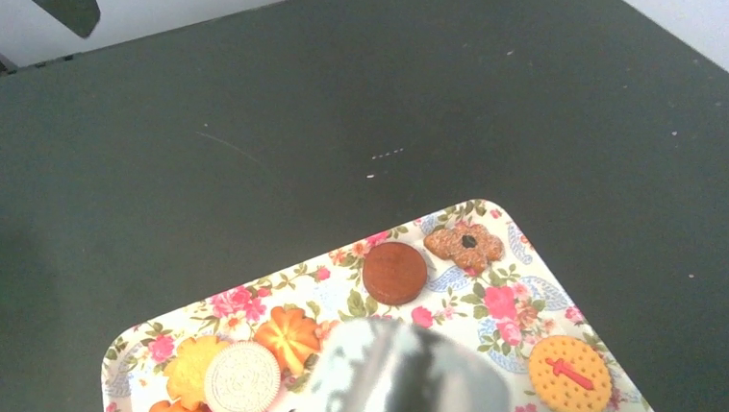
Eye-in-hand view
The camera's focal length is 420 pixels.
(1) How far back from the lens is pixel <76, 274>? A rough figure will do.
Solution: about 30 cm
(2) Check whether the distance from the camera to pixel <186, 24> is below 90 cm. Return a boolean.
Solution: true
(3) Camera distance of pixel <287, 149>? A rough figure will do.
Solution: about 37 cm
(4) What distance is pixel <327, 146> from the camera at? A rough figure will do.
Solution: about 37 cm
